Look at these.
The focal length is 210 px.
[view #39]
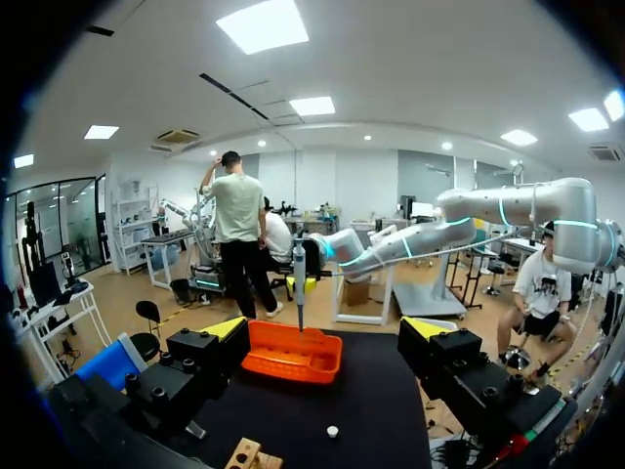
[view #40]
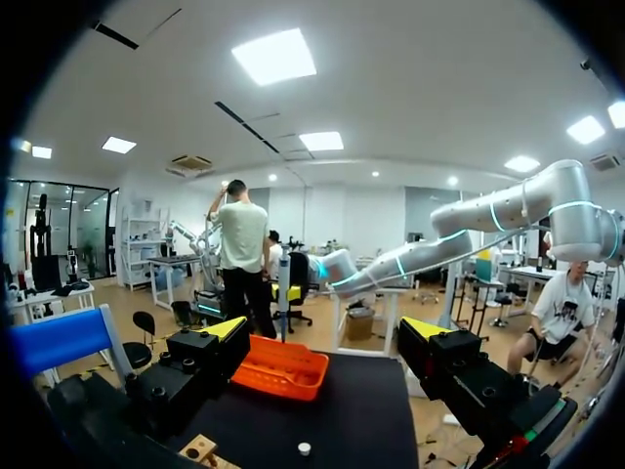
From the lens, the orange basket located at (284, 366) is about 1.8 feet away.
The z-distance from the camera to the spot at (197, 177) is 13.3 feet.
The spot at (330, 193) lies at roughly 17.1 feet from the camera.
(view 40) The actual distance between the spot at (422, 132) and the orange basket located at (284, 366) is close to 10.0 feet.
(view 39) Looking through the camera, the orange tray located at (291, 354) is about 1.9 feet away.
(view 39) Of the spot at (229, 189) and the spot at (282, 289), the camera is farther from the spot at (282, 289).
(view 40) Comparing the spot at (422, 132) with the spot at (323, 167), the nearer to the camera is the spot at (422, 132).
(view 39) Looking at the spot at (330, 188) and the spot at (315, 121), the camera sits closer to the spot at (315, 121).
